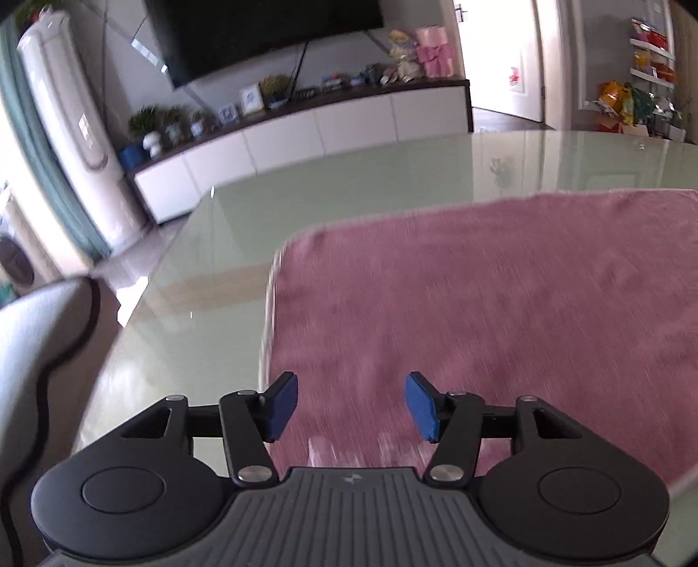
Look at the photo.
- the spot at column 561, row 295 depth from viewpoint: 22cm
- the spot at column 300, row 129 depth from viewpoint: 144cm
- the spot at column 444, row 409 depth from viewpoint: 10cm
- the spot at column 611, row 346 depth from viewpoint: 18cm
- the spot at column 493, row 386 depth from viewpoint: 19cm
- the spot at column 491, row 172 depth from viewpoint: 40cm
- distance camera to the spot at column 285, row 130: 144cm
